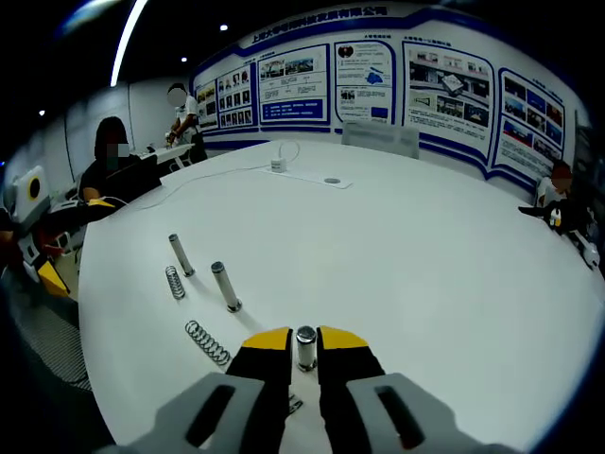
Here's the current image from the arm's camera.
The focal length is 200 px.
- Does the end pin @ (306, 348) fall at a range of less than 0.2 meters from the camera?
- yes
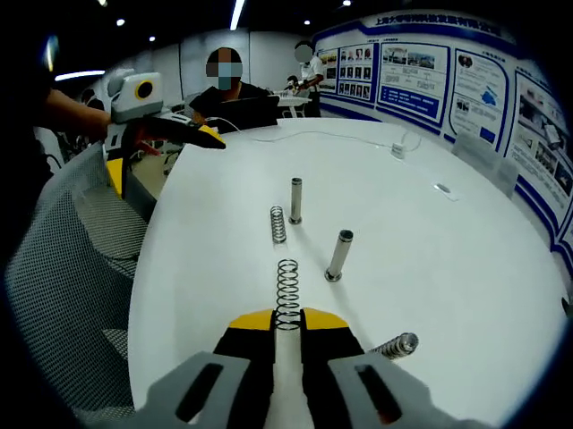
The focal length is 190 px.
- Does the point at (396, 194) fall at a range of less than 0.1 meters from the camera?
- no
